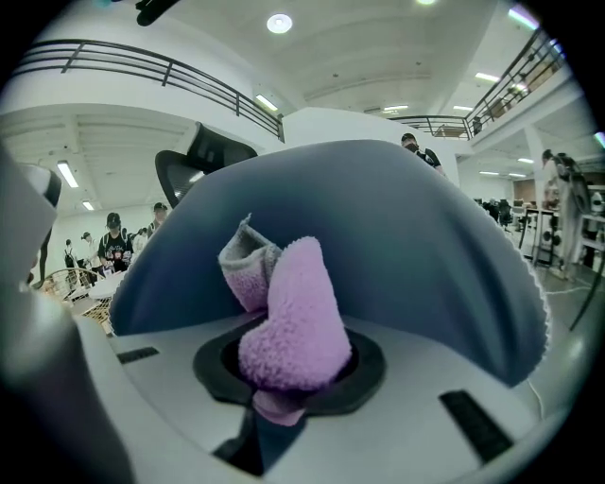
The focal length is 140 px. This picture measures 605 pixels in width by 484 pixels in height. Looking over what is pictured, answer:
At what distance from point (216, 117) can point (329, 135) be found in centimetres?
222.9

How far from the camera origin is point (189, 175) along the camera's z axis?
12.91 inches

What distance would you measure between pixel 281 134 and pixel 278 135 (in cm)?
7.9

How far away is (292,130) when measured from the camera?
302.9cm

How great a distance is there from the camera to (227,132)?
1.78m

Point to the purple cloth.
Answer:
[293, 321]

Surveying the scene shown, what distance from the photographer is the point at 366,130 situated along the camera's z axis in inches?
90.07

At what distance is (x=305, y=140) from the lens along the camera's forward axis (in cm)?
291.9

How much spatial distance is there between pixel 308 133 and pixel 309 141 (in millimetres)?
205

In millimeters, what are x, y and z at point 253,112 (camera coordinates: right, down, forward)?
(-903, -2763, 2387)

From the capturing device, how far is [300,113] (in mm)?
2838

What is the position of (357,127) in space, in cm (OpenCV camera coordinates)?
(127.2, -233.0, 234.3)

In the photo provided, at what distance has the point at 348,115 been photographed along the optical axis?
2375mm

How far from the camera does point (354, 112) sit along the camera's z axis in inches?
90.92
